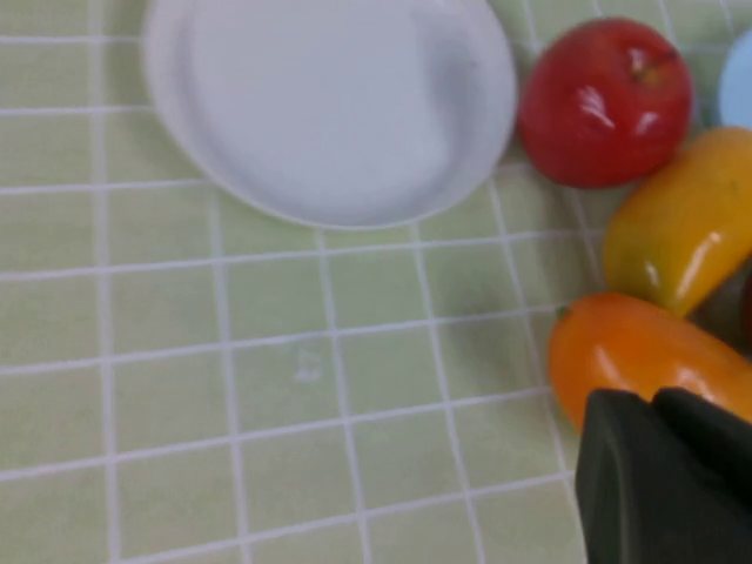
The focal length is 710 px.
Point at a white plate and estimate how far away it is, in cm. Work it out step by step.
Pixel: (330, 106)
Edge pixels: (158, 113), (514, 113)
Apparent size = 514 - 158 = 356 px
Physical size: about 17.1 cm
Depth = focal length * physical size / apparent size = 710 * 17.1 / 356 = 34.1 cm
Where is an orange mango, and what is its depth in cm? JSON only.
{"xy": [629, 354], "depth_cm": 28.7}
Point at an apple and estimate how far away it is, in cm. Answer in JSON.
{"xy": [605, 102], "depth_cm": 31.7}
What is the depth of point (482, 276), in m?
0.345
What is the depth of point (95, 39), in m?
0.345
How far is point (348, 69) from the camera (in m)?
0.369
